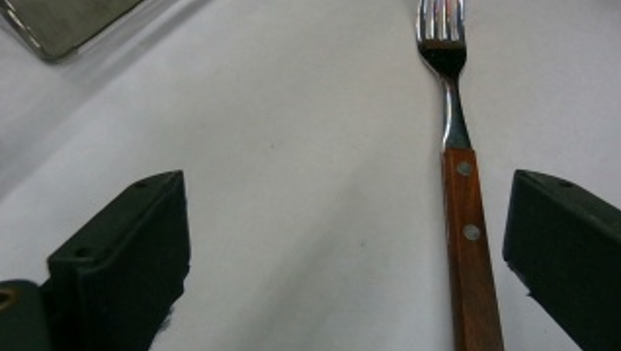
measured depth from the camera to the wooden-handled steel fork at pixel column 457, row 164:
17.3 centimeters
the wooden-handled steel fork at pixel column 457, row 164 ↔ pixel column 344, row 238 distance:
5.5 centimeters
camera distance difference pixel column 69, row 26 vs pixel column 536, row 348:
3.7 centimeters
